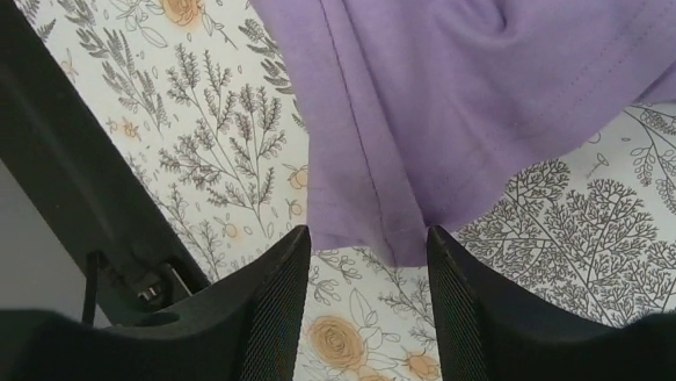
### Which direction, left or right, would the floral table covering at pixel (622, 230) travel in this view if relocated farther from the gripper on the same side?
right

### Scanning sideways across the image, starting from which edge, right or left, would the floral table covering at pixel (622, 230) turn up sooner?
right

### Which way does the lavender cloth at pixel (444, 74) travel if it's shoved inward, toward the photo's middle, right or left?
left

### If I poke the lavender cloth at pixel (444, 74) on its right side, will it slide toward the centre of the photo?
yes

